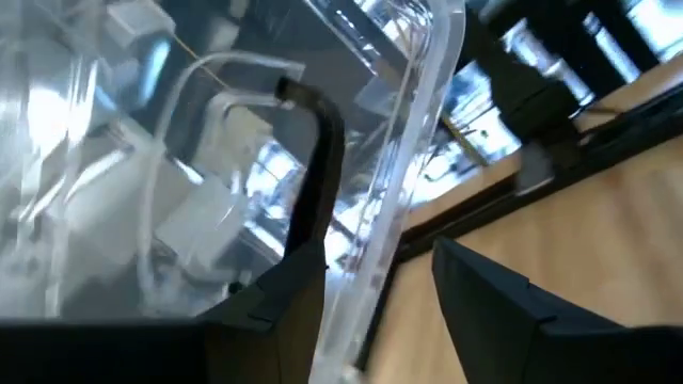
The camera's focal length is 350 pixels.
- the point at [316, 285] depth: 8.0 cm
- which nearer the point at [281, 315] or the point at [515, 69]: the point at [281, 315]
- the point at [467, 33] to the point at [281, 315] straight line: 52.3 cm
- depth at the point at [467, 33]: 48.2 cm
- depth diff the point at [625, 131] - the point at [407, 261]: -25.8 cm
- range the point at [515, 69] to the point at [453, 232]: 29.1 cm
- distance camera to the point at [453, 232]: 62.6 cm
